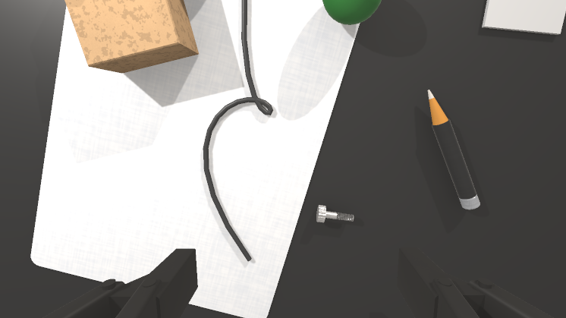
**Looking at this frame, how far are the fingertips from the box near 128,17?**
187 mm.

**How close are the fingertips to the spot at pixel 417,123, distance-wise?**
160 mm.

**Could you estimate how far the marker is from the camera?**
215 mm.

